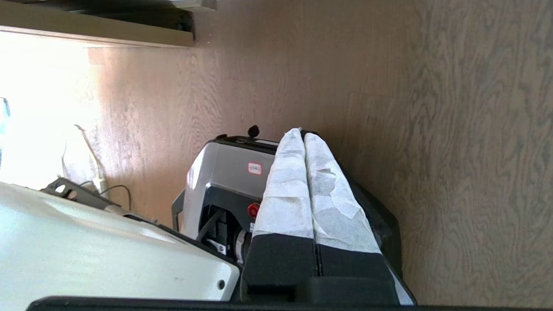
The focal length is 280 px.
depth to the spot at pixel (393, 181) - 64.4 cm.
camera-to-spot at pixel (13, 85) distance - 180.0 cm.
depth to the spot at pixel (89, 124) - 138.1 cm.
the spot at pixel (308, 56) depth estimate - 68.8 cm.
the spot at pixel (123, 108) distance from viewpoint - 117.9 cm.
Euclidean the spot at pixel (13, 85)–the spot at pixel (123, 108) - 124.2 cm.
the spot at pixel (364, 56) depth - 61.8 cm.
